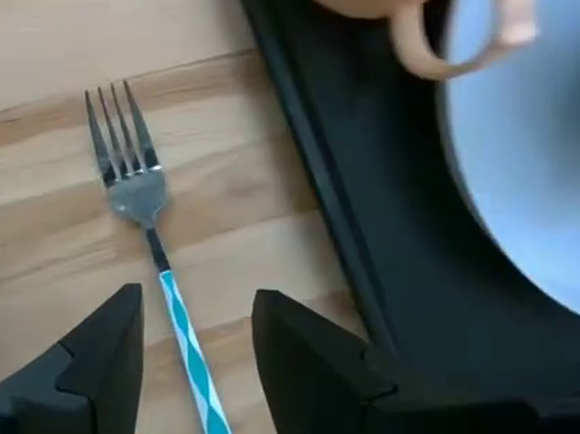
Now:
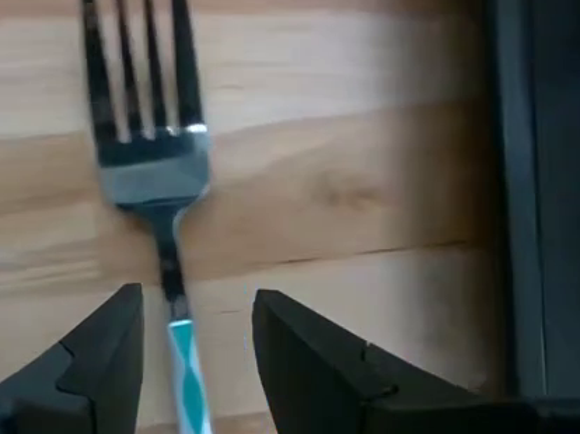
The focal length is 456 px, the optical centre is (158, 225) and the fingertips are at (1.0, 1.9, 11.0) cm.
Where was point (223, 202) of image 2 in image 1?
[178, 203]
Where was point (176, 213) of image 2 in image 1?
[153, 213]
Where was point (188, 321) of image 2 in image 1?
[169, 271]
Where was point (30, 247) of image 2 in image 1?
[77, 245]
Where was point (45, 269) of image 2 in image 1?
[87, 256]
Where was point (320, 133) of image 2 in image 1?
[222, 159]
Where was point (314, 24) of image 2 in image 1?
[204, 105]
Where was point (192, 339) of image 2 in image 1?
[174, 282]
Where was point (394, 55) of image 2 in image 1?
[251, 113]
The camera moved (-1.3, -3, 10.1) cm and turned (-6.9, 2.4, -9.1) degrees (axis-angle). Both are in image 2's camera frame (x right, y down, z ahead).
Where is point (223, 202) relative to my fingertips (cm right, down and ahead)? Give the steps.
Match in image 1: (178, 203)
Lens distortion: small
With the camera's turn undone = (178, 203) rotated by (6.9, -2.4, 9.1) degrees = (167, 150)
Shift in x = 167 - 223 = -56 px
Pixels from centre = 167 - 158 = 9 px
Depth = (focal length * move right - pixels from centre * move ahead) / shift = (456 * (-1.3) - 9 * 10.1) / (-56) = (-592.8 - 90.9) / (-56) = -683.7 / (-56) = 12.2 cm
Right of the camera = (x - centre x) * depth / focal length = (223 - 158) * 12.2 / 456 = 1.7 cm
Down from the camera = (y - centre y) * depth / focal length = (202 - 225) * 12.2 / 456 = -0.6 cm
From the fingertips = (right, down, depth) - fingertips = (1.7, -0.6, 12.2) - (1.0, 1.9, 11.0) = (0.7, -2.5, 1.2) cm
Between the fingers? no
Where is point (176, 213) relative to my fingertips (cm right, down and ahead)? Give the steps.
Match in image 1: (153, 213)
Lens distortion: small
With the camera's turn undone = (153, 213) rotated by (6.9, -2.4, 9.1) degrees = (140, 156)
Shift in y = 156 - 213 = -57 px
Pixels from centre = 156 - 225 = -69 px
Depth = (focal length * move down - pixels from centre * move ahead) / shift = (456 * (-3) - (-69) * 10.1) / (-57) = (-1368 - (-696.9)) / (-57) = -671.1 / (-57) = 11.8 cm
Right of the camera = (x - centre x) * depth / focal length = (176 - 158) * 11.8 / 456 = 0.5 cm
Down from the camera = (y - centre y) * depth / focal length = (213 - 225) * 11.8 / 456 = -0.3 cm
From the fingertips = (right, down, depth) - fingertips = (0.5, -0.3, 11.8) - (1.0, 1.9, 11.0) = (-0.5, -2.2, 0.8) cm
Between the fingers? no
